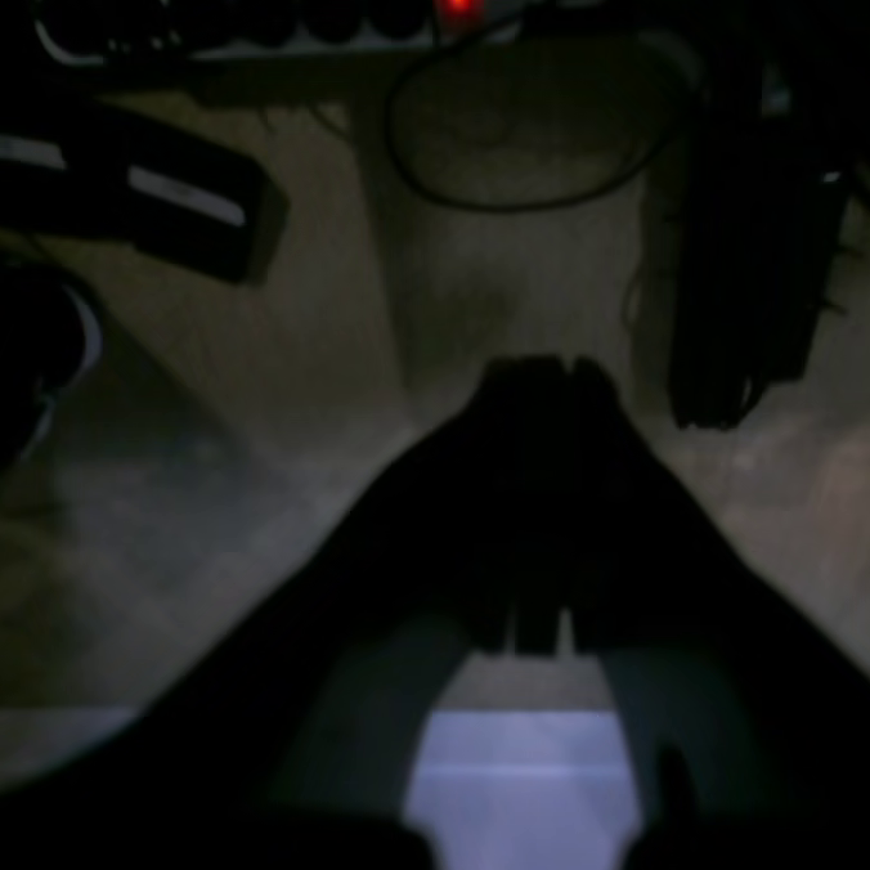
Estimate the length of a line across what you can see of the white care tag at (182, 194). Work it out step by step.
Real size ≈ 9.8 cm
Endpoints: (128, 175), (246, 217)
Size in the image = √((246 - 128)² + (217 - 175)²) = 125 px
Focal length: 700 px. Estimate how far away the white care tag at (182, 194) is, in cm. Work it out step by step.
Depth = focal length · real size / size in the image = 700 · 9.8 / 125 = 54.9 cm
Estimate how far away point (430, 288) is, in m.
0.654
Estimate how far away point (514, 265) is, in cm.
63.1
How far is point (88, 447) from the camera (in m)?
0.818
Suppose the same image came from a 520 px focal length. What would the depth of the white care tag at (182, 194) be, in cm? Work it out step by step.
Depth = focal length · real size / size in the image = 520 · 9.8 / 125 = 40.8 cm
